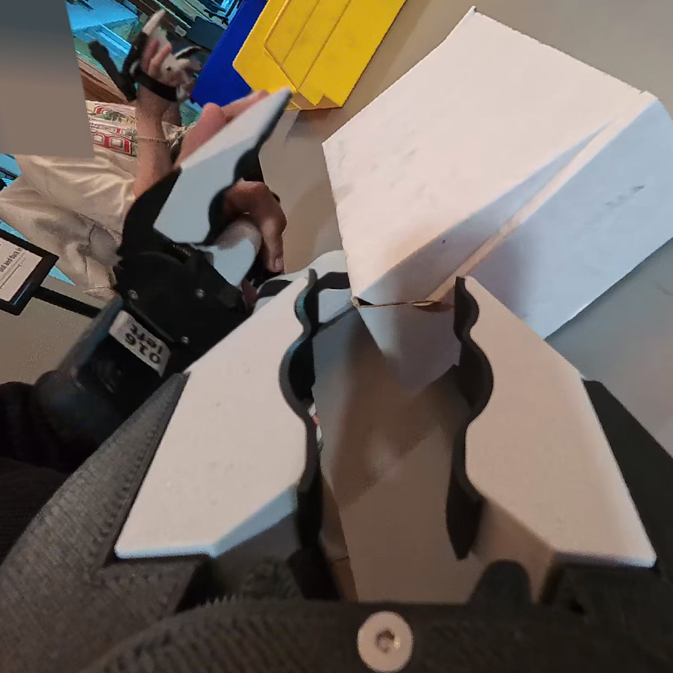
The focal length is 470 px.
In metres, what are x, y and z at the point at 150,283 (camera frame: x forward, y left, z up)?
(0.276, 0.102, 0.031)

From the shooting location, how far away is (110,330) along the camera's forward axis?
0.265 m

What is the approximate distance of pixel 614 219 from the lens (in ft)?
0.454

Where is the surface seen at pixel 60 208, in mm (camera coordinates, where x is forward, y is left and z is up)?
(1159, 632, 305)

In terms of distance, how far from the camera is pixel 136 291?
28.1cm

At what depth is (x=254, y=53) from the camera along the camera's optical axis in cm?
63.3

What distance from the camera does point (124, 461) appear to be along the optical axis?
8.0 cm

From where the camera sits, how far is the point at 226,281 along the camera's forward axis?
0.930ft

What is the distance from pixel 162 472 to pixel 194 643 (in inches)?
1.14

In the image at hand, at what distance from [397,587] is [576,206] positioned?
0.522ft

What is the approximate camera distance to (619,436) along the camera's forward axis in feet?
0.246

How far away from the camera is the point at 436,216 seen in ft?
0.503

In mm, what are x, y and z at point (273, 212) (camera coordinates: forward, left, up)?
(291, 37, 77)

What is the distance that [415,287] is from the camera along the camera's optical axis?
15.8cm
